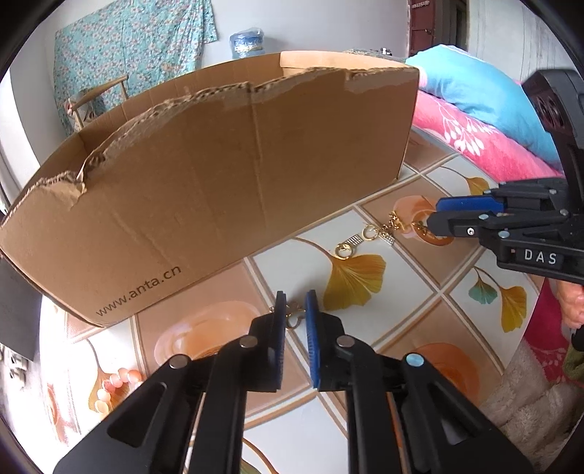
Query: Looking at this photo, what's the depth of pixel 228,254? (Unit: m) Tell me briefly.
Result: The distance from the camera to pixel 228,254 is 0.140 meters.
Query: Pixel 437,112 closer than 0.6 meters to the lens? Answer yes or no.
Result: yes
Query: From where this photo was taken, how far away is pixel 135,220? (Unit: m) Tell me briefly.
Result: In camera coordinates, pixel 135,220 has a depth of 0.087 meters.
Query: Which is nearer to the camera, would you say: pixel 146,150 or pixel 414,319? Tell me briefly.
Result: In the depth comparison of pixel 146,150 and pixel 414,319, the closer one is pixel 146,150.
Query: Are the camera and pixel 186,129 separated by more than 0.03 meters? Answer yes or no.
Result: yes
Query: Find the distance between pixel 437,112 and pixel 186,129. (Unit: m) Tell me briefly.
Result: The vector from pixel 437,112 to pixel 186,129 has a length of 0.419 meters.
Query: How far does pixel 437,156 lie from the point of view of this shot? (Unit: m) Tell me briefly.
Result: In camera coordinates, pixel 437,156 has a depth of 0.215 meters.
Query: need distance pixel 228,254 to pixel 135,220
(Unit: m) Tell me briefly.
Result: The estimated distance from pixel 135,220 to pixel 228,254 is 0.065 meters.
